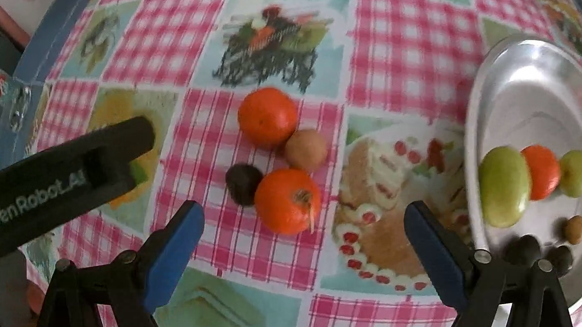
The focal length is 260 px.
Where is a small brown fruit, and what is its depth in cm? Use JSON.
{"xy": [307, 149], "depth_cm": 14.3}
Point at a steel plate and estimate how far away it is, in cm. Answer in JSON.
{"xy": [517, 117], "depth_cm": 15.4}
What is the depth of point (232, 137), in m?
0.173
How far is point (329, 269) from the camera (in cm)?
14.0
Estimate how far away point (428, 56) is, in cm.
17.8
